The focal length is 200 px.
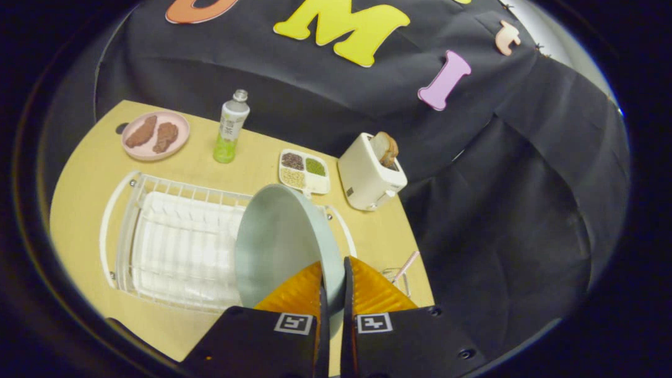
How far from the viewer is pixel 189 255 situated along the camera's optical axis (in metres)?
0.273

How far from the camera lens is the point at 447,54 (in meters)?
0.476

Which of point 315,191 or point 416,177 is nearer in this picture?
point 315,191

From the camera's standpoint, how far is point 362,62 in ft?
1.691

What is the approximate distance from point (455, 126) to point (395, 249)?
0.686 metres

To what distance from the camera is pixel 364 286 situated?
103 millimetres

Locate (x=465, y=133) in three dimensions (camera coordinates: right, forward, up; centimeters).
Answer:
(63.9, 80.0, 30.6)

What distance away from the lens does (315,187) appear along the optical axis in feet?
1.866

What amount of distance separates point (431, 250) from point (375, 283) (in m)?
1.013

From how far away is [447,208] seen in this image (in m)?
0.919

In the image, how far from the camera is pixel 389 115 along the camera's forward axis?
69.9 cm

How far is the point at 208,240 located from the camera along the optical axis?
1.053 feet

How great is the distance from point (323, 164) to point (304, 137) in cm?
16.9

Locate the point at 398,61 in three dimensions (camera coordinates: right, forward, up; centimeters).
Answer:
(21.3, 51.5, 49.3)

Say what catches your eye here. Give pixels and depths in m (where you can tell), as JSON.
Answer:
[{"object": "pale blue-green plate", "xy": [280, 242]}, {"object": "small wire basket", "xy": [399, 277]}, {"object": "green-bottomed bottle", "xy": [230, 127], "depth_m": 0.380}, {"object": "white dish rack", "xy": [177, 245], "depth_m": 0.270}]

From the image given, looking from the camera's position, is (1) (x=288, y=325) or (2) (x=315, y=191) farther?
(2) (x=315, y=191)

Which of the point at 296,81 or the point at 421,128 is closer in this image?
the point at 296,81

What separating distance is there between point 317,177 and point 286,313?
54.1 centimetres
